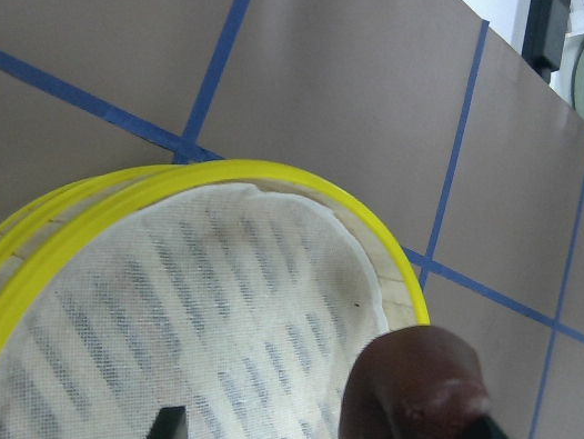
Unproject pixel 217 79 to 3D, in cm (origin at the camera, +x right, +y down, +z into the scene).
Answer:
(-4.8, -8.9, 33.0)

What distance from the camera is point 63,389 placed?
0.627 feet

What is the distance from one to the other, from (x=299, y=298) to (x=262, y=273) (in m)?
0.026

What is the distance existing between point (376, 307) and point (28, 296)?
0.175 meters

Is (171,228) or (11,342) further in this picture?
(171,228)

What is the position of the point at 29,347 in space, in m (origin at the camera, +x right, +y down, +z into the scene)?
(-0.095, 0.046, 0.183)

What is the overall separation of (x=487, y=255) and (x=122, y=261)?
0.395 meters

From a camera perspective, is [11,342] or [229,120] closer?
[11,342]

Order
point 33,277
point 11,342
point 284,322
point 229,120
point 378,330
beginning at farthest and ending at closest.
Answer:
point 229,120 > point 378,330 > point 284,322 > point 11,342 > point 33,277

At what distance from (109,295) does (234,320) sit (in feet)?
0.196

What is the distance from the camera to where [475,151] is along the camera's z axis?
0.486 metres

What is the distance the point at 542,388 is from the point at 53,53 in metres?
0.569

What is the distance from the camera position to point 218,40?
33.0 centimetres

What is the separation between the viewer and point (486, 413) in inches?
5.56

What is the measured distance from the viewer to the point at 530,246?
544mm

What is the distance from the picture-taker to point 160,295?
213 mm

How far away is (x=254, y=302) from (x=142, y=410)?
0.068 meters

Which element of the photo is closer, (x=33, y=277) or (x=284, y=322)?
(x=33, y=277)

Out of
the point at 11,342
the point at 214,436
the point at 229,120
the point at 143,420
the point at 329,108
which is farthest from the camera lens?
the point at 329,108

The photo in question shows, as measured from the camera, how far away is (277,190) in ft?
0.752

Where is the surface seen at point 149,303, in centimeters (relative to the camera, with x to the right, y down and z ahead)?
(-5.9, 3.5, 21.1)

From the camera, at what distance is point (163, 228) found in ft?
0.693

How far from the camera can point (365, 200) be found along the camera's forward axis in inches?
16.01
